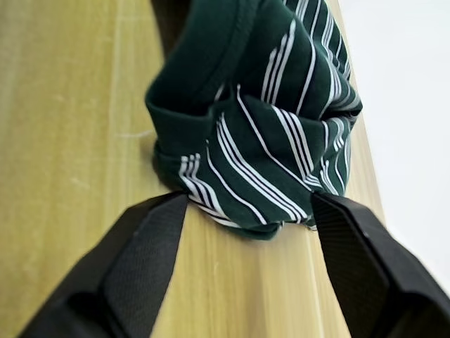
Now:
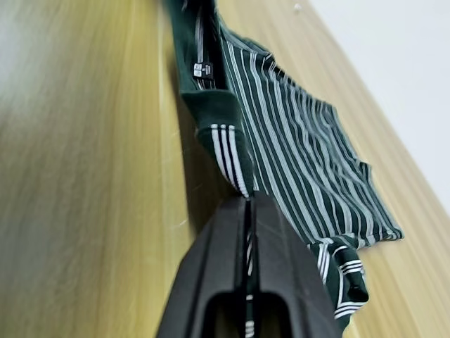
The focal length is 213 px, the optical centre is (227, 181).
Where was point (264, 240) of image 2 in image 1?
on the gripper
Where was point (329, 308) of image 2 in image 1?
on the gripper
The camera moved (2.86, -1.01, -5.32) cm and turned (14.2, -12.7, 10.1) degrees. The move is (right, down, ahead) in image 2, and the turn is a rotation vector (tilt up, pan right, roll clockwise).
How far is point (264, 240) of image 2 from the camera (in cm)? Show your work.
In image 1: it moves with the camera, so can't triangulate
Depth by eye: about 6.5 cm
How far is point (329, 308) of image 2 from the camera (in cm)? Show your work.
In image 1: it moves with the camera, so can't triangulate
Depth by eye: about 5.4 cm
